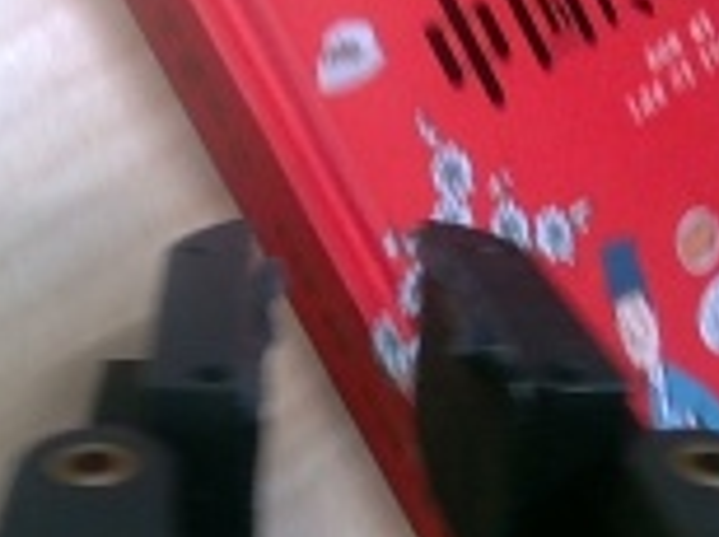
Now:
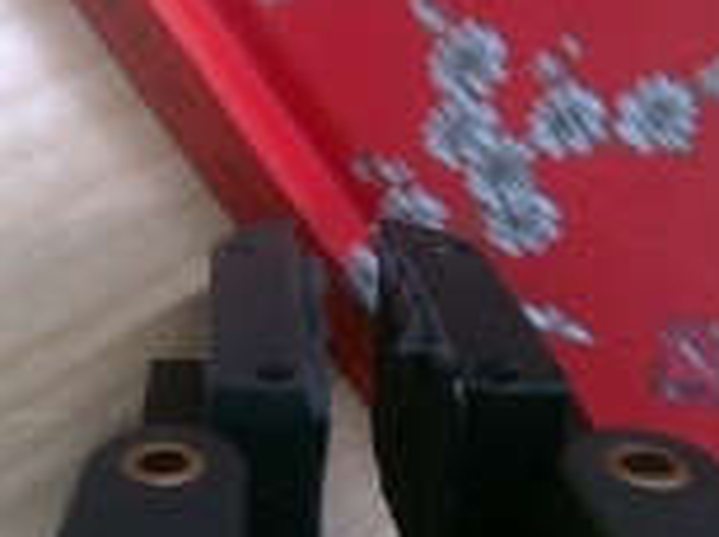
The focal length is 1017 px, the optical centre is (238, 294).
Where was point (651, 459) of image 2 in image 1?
on the gripper
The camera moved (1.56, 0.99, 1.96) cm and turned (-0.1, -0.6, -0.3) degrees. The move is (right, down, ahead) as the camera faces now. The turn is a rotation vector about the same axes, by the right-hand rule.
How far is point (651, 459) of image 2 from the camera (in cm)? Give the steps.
Match in image 1: it moves with the camera, so can't triangulate
Depth ~ 7.3 cm
